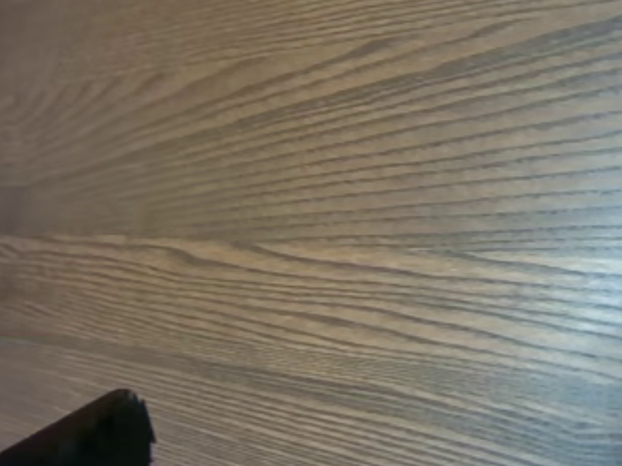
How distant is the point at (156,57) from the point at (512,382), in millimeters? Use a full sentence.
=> The actual distance between the point at (512,382) and the point at (156,57) is close to 339 millimeters.
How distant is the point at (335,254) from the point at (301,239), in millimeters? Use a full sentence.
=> The actual distance between the point at (301,239) and the point at (335,254) is close to 26 millimeters.
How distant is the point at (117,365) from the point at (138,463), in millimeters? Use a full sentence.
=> The actual distance between the point at (138,463) and the point at (117,365) is close to 364 millimeters.
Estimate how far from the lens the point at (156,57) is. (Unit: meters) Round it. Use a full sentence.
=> The distance between the lens and the point at (156,57) is 0.46 meters.
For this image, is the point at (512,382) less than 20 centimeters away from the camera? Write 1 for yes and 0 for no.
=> 0
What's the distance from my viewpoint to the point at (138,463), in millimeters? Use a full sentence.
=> The distance between the lens and the point at (138,463) is 99 millimeters.
